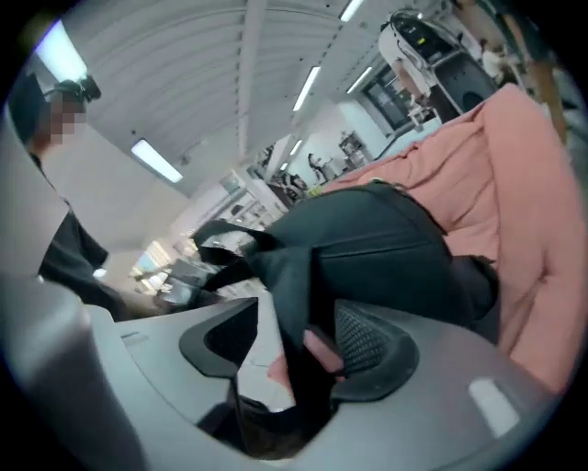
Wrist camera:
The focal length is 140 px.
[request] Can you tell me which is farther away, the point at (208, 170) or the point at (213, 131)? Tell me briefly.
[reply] The point at (208, 170).
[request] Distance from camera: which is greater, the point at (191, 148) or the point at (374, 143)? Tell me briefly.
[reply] The point at (374, 143) sits farther back.
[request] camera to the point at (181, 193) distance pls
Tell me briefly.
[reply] The depth is 2.67 meters.
